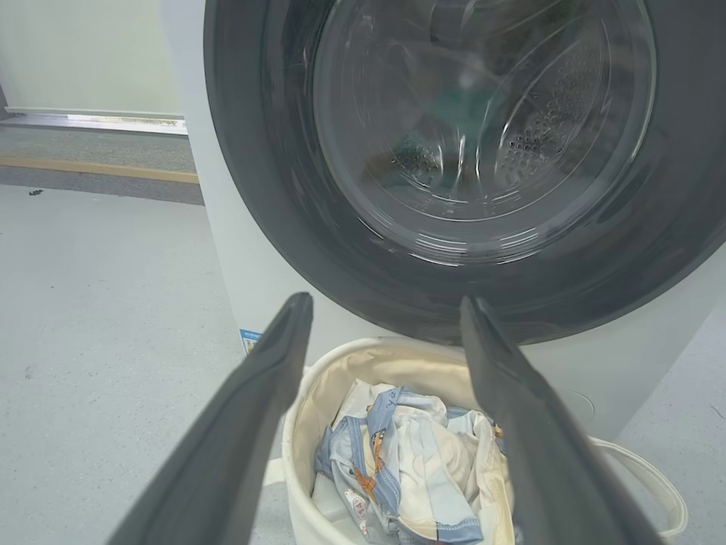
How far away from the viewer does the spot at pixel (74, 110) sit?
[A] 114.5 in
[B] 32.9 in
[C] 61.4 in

[C] 61.4 in

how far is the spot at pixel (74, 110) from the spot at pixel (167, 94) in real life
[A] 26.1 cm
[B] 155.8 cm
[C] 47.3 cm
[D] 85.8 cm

[C] 47.3 cm

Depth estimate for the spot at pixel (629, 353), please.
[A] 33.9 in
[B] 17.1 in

[B] 17.1 in

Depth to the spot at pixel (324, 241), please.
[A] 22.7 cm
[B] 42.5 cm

[B] 42.5 cm

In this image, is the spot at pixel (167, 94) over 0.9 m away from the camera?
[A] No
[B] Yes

[B] Yes

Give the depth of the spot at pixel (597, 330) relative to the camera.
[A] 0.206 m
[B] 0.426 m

[B] 0.426 m

